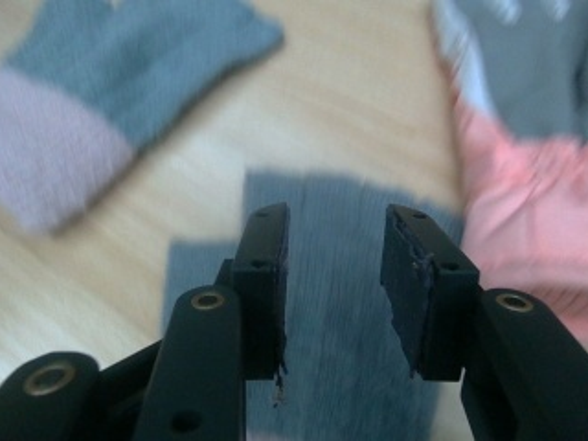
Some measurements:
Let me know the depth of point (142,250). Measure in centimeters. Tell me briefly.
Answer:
Roughly 16.2 cm from the viewpoint.
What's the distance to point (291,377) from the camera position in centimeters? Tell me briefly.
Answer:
About 13.5 cm.
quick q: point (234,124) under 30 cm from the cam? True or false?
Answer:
true
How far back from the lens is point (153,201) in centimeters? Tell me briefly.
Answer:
Approximately 17.2 cm.
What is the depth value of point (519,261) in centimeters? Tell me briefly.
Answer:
12.2 cm.
